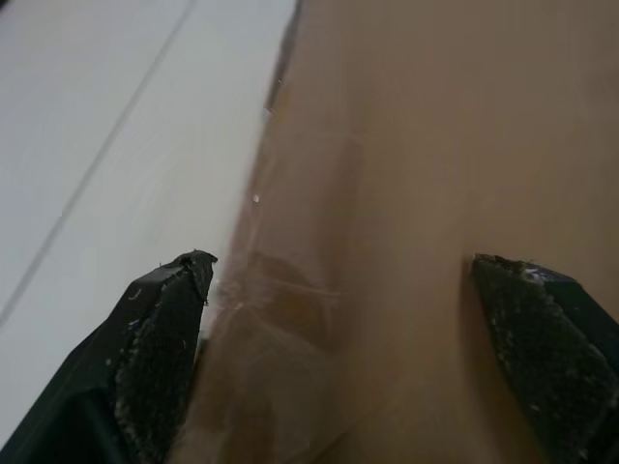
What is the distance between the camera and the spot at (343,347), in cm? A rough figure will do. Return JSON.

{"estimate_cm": 9}

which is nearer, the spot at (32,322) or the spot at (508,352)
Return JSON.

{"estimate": "spot at (508,352)"}

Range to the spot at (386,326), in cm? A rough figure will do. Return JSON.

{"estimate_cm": 10}

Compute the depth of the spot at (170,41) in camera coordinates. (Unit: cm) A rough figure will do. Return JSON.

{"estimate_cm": 28}

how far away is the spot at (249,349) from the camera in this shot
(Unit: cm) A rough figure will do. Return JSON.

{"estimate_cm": 9}

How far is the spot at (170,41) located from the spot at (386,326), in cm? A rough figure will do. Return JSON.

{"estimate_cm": 27}

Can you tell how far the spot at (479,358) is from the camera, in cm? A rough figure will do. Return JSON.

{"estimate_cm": 9}

